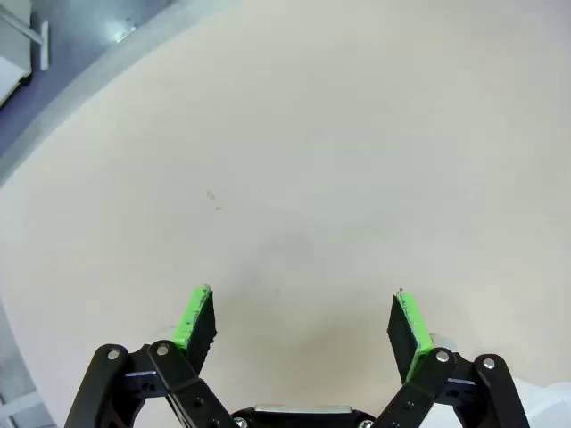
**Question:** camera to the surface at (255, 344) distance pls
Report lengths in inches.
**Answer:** 9.3 in

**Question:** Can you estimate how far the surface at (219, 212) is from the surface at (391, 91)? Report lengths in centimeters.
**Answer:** 17.1 cm

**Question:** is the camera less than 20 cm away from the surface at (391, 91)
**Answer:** no

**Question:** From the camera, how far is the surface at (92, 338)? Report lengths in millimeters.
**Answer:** 259 mm

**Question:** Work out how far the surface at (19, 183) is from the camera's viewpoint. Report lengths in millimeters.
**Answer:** 294 mm

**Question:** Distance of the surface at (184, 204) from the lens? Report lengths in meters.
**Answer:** 0.257 m

